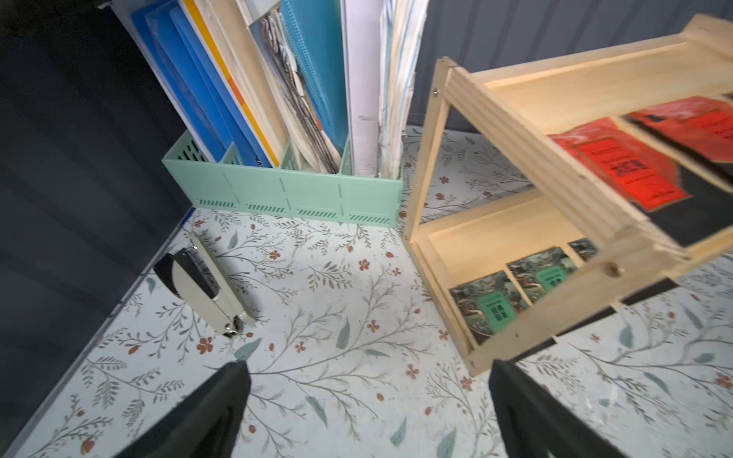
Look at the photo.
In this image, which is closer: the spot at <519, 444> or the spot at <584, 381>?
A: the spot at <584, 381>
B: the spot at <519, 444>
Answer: B: the spot at <519, 444>
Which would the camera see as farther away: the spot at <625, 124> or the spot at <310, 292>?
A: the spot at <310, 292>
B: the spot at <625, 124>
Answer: A: the spot at <310, 292>
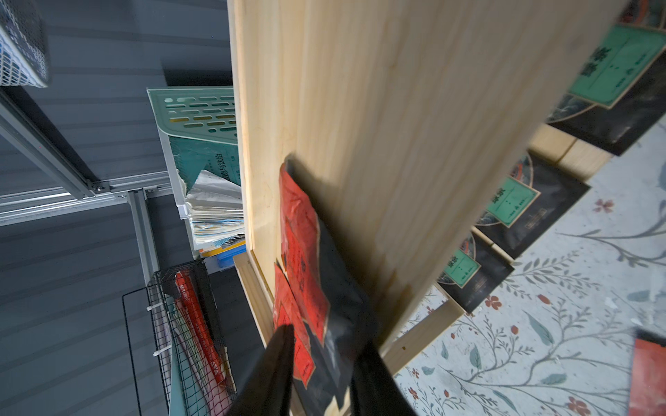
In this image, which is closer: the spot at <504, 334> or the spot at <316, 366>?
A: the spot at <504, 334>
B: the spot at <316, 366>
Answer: B: the spot at <316, 366>
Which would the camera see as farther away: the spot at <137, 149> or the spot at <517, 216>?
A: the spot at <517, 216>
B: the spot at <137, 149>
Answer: B: the spot at <137, 149>
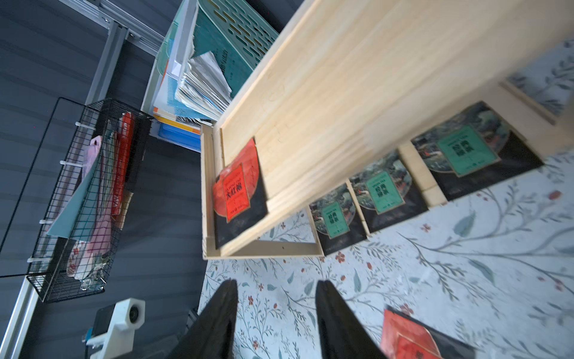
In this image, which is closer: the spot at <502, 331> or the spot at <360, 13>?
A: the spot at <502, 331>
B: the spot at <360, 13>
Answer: B: the spot at <360, 13>
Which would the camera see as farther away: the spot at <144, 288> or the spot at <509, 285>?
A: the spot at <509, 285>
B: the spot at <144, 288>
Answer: B: the spot at <144, 288>
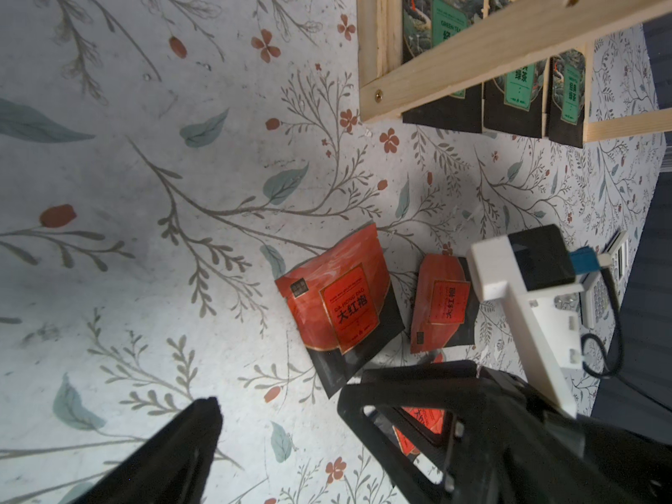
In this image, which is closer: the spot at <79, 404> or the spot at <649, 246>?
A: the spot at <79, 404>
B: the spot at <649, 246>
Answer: A: the spot at <79, 404>
